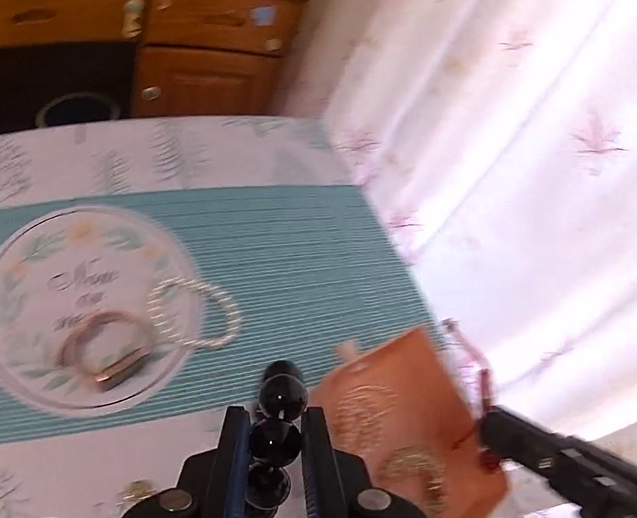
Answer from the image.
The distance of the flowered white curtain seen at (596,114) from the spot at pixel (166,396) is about 475 mm.
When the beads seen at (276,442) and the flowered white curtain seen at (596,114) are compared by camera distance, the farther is the flowered white curtain.
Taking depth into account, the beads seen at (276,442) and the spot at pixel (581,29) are 489 mm apart.
